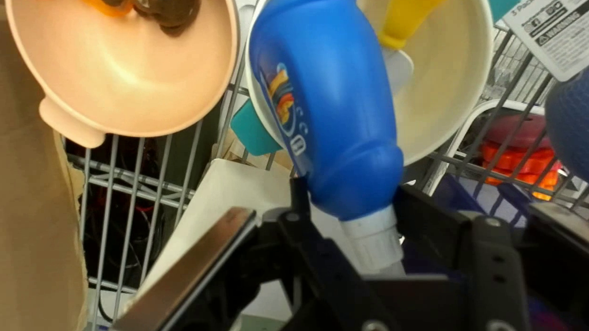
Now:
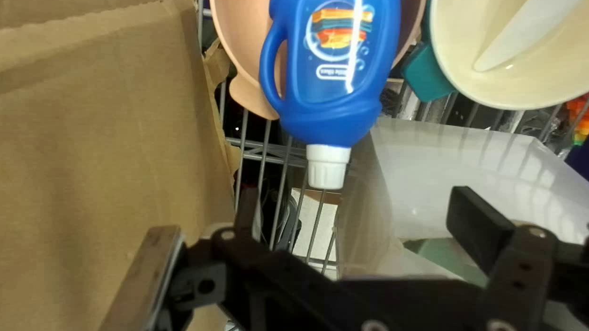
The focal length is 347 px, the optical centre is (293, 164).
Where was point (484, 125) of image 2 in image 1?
hidden
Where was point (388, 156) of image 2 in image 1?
[205, 205]
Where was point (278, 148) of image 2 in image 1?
[127, 174]
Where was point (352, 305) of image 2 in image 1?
on the gripper
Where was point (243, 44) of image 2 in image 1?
[62, 65]
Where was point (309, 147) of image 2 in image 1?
moved
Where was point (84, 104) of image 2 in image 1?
out of view
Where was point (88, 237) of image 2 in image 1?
out of view
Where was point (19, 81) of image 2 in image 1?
out of view
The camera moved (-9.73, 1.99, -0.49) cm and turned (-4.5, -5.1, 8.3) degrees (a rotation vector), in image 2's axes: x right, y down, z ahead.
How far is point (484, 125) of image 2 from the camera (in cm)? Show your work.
Same point in image 1: hidden, so can't triangulate
Depth ~ 28.5 cm
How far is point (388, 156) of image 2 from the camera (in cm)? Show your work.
Same point in image 1: (205, 205)
Lens distortion: small
Without the rotation = (205, 205) rotated by (4.5, 5.1, -8.3) degrees = (242, 187)
Parallax in x = 242 - 388 = -146 px
Pixels from centre = 242 - 293 = -51 px
Depth = (focal length * move right - pixels from centre * move ahead) / parallax = (347 * (-9.73) - (-51) * (-0.49)) / (-146) = (-3376.31 - 24.99) / (-146) = -3401.3 / (-146) = 23.3 cm
